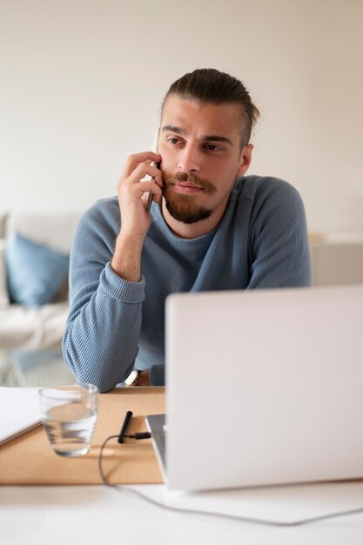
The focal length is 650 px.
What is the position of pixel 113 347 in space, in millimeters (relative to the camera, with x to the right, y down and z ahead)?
(-148, 164, 1419)

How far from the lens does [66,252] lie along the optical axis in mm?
3611

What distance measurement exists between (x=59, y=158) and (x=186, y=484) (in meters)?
3.28

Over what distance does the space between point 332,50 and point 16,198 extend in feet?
6.69

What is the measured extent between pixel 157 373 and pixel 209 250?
0.36 metres

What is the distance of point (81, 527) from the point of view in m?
0.73

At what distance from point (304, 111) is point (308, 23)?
19.5 inches

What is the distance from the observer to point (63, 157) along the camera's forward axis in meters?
3.84

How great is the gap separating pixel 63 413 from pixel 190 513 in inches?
9.6

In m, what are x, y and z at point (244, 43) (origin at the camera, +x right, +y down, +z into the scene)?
(0.36, -1.31, 3.72)

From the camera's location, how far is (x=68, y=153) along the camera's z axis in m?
3.84

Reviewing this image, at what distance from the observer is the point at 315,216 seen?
391cm

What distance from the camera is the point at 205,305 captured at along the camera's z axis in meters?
0.71

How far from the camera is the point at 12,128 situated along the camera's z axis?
3830 millimetres

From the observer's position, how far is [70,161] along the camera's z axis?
3850 mm

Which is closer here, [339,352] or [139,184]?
[339,352]

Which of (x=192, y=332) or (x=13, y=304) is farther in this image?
(x=13, y=304)

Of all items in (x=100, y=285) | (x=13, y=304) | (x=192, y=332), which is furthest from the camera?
(x=13, y=304)

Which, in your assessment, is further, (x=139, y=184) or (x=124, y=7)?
(x=124, y=7)

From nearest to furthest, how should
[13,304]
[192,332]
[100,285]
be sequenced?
1. [192,332]
2. [100,285]
3. [13,304]

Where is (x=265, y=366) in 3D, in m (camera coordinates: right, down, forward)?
(0.10, 0.11, 0.74)

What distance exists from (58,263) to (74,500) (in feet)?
9.22

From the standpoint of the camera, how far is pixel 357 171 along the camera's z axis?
3844 mm
